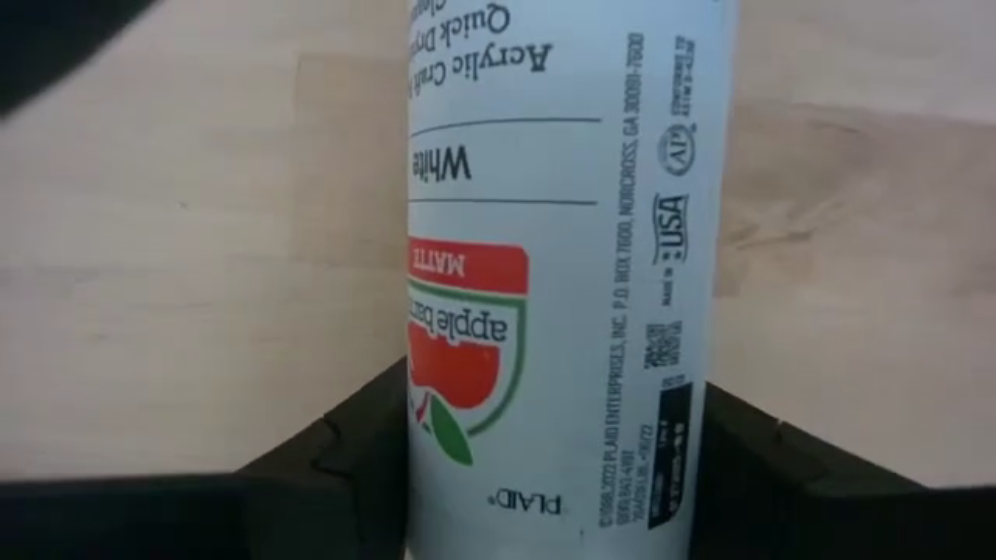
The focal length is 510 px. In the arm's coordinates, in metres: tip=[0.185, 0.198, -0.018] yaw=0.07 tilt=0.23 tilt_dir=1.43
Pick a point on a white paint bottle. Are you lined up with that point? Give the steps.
White paint bottle: at (562, 266)
Going straight down, the gripper lands at: (547, 372)
Gap right in the picture ≈ -0.004 m
Gap up in the picture ≈ 0.026 m
Picture right, in the arm's axes = (cos(yaw), sin(yaw)) = (cos(0.07), sin(0.07)) = (0.998, 0.070)
Picture up, in the arm's axes = (-sin(yaw), cos(yaw)) = (-0.070, 0.998)
Move = gap right * picture right + gap up * picture up = -0.004 * (0.998, 0.070) + 0.026 * (-0.070, 0.998) = (-0.006, 0.026) m
Goal = tip + move = (0.185, 0.198) + (-0.006, 0.026) = (0.179, 0.224) m
Distance to move = sqrt((-0.006)^2 + 0.026^2) = 0.027 m
Lined up (within 0.02 m)? 0.027 >= 0.02, so no
